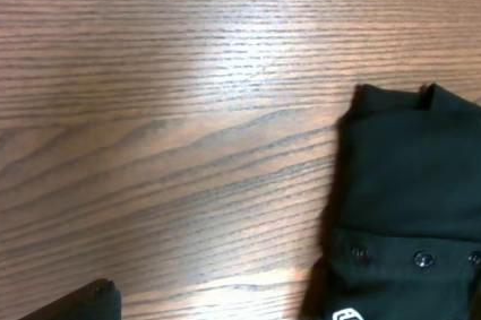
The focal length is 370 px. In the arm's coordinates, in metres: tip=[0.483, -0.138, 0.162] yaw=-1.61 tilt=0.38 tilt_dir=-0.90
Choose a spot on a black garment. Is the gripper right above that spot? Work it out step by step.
Black garment: at (467, 190)
Going straight down, the gripper lands at: (224, 169)
Error right in the image ≈ 0.159 m
Error up in the image ≈ -0.013 m
Image right, in the arm's axes = (cos(yaw), sin(yaw)) = (cos(-1.61), sin(-1.61)) = (-0.039, -0.999)
Image up, in the arm's axes = (-sin(yaw), cos(yaw)) = (0.999, -0.039)
Move = error right × image right + error up × image up = 0.159 × (-0.039, -0.999) + (-0.013) × (0.999, -0.039) = (-0.019, -0.158) m
Target = tip + move = (0.483, -0.138) + (-0.019, -0.158) = (0.464, -0.296) m
Distance to move = √((-0.019)² + (-0.158)²) = 0.159 m
Lined up (within 0.02 m)? 0.159 ≥ 0.02, so no
